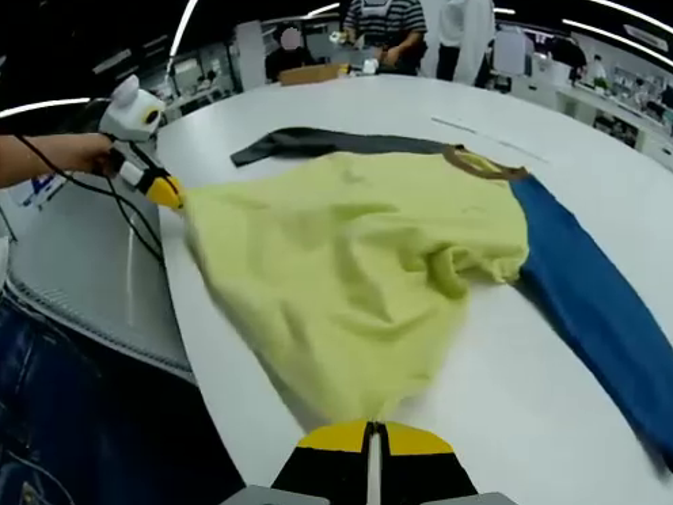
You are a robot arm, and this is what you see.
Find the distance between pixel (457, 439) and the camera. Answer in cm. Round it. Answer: 13
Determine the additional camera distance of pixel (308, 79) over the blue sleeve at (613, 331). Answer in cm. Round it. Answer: 114
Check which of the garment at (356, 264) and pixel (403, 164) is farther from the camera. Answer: pixel (403, 164)
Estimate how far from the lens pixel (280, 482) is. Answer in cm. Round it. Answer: 6
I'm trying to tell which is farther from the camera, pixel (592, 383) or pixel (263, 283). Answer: pixel (263, 283)
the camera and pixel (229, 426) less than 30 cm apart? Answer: Yes
